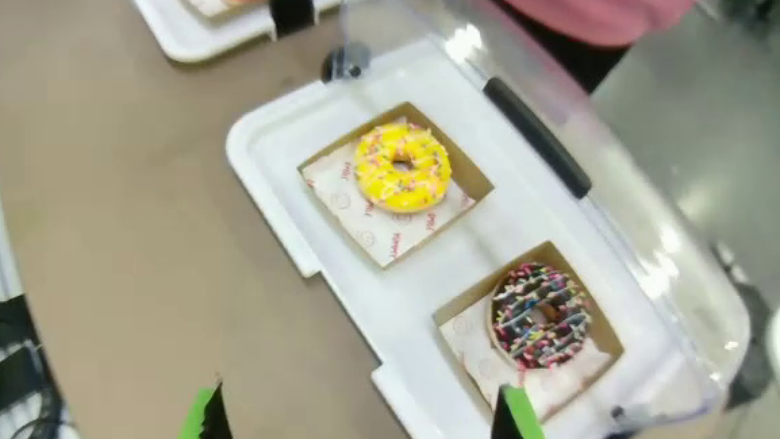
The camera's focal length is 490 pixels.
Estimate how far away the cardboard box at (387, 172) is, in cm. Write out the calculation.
Real size ≈ 13.2 cm
Opposite edges: (353, 130), (438, 234)
Size in the image = sqrt((438 - 353)^2 + (234 - 130)^2) = 134 px
Depth = focal length * real size / size in the image = 490 * 13.2 / 134 = 48.3 cm
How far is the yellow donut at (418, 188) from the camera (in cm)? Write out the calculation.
Real size ≈ 9.0 cm
Opposite edges: (356, 167), (449, 167)
Size in the image = 449 - 356 = 93 px
Depth = focal length * real size / size in the image = 490 * 9.0 / 93 = 47.4 cm
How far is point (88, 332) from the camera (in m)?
0.412
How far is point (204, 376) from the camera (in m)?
0.406
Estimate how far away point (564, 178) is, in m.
0.270
